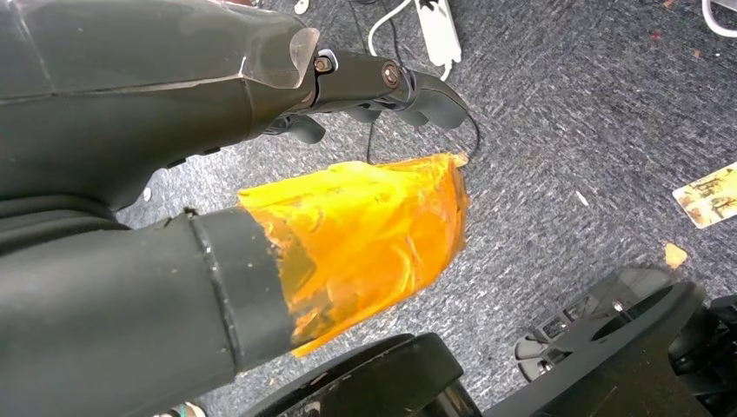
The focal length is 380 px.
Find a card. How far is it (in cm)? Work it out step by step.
Location: (707, 195)
Edge pixels: (704, 177), (723, 219)
Size in pixels = √((723 − 704)² + (219 − 177)²) = 46 px
Actual size ≈ 5.0 cm
Distance from the camera = focal length × actual size ÷ size in pixels = 380 × 5.0 ÷ 46 = 41.3 cm
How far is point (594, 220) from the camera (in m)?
0.493
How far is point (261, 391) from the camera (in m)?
0.878
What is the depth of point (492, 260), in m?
0.572
